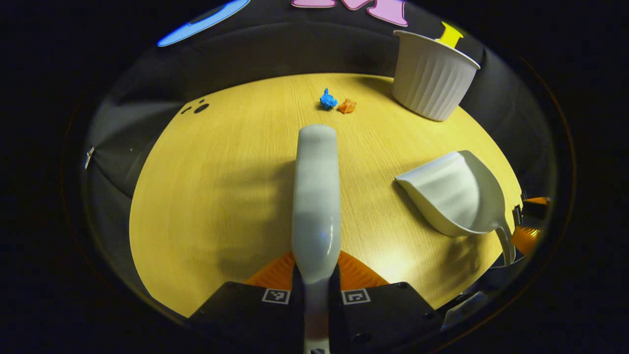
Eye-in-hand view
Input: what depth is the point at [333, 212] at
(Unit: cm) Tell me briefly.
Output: From where the picture was taken, the point at [333, 212] is about 10.7 cm away.
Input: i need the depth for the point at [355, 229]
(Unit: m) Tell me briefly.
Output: The range from the camera to the point at [355, 229] is 0.173 m.
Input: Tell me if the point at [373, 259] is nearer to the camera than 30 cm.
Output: Yes.
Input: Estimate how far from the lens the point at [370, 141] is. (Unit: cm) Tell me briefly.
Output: The range from the camera to the point at [370, 141] is 25.0 cm.
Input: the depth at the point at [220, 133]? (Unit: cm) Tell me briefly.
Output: The point at [220, 133] has a depth from the camera of 27.0 cm.
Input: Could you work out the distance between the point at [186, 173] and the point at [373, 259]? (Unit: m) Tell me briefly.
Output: From the point at [186, 173] to the point at [373, 259] it is 0.334 m.
